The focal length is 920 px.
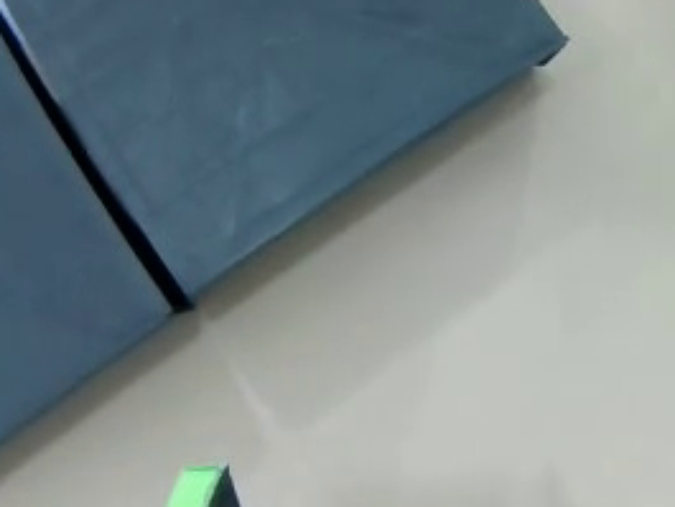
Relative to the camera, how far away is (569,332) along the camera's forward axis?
0.442 metres

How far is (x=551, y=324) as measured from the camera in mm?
444

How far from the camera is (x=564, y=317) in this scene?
44.4 centimetres

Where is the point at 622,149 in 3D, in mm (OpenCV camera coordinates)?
(148, -54, 464)

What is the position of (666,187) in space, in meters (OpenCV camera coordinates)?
(0.169, -0.034, 0.455)

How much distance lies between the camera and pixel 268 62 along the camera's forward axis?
0.416m

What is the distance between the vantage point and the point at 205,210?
1.346 ft

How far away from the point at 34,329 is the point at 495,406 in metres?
0.219

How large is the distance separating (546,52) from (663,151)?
0.310ft

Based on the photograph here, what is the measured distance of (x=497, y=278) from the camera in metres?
0.454

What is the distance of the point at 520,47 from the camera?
0.417 metres

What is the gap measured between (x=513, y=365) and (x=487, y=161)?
0.107 m

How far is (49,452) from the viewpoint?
0.461 meters

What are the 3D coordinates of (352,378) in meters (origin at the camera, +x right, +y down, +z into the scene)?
(0.007, 0.061, 0.451)

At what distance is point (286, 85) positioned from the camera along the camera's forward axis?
415mm

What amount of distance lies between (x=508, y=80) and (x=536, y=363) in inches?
5.40

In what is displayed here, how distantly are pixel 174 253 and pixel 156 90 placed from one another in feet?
0.246
